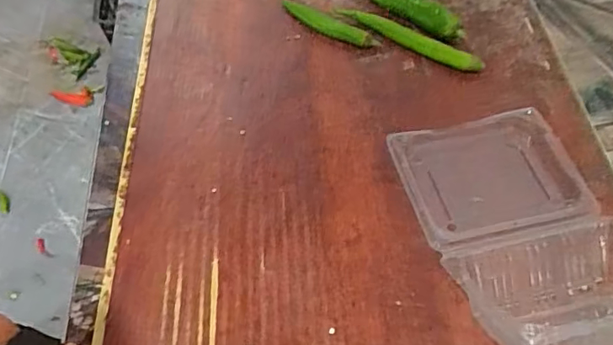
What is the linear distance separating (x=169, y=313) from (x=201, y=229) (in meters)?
0.069

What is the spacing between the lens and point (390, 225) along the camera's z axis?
0.401m

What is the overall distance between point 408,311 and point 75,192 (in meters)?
1.170

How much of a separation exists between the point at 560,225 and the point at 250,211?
23.5 centimetres

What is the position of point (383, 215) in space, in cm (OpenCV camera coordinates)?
(6.1, 3.4, 40.6)

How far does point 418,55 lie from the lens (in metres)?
0.513

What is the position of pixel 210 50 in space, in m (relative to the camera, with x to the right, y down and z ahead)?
(-0.096, -0.123, 0.527)

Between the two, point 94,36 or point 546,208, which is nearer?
point 546,208

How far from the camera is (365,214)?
407mm

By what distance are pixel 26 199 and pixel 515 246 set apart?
4.174 feet

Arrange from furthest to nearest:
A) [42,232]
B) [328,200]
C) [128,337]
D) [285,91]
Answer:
[42,232] > [285,91] > [328,200] > [128,337]

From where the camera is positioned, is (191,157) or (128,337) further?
(191,157)

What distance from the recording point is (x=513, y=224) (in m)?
0.374

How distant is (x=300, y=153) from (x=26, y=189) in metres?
1.135

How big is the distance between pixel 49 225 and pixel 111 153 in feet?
3.095

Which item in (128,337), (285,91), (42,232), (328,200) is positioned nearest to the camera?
(128,337)

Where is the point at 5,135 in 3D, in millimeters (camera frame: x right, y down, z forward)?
(-811, -101, 1443)

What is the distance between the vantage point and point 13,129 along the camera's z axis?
1441 mm

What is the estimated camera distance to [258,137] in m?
0.458

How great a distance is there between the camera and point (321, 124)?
0.465m

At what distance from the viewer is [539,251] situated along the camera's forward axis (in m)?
0.373

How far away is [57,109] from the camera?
149.8 centimetres

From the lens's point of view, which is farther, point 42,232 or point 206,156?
point 42,232
